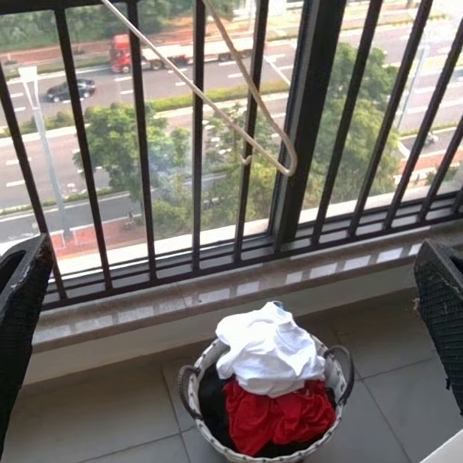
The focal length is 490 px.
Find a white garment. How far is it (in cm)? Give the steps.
Location: (272, 360)
Edge pixels: (216, 368), (310, 337)
Apparent span = sqrt((310 - 216)**2 + (368 - 337)**2) = 99 px
Actual span ~ 25.0 cm
Depth = focal length * actual span / apparent span = 490 * 25.0 / 99 = 123.7 cm
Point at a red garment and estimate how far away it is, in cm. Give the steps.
Location: (282, 420)
Edge pixels: (229, 419), (331, 405)
Apparent span = sqrt((331 - 229)**2 + (419 - 405)**2) = 103 px
Actual span ~ 24.5 cm
Depth = focal length * actual span / apparent span = 490 * 24.5 / 103 = 116.6 cm
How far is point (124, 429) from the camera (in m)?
1.51
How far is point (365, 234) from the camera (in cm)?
159.2
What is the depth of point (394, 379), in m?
1.60
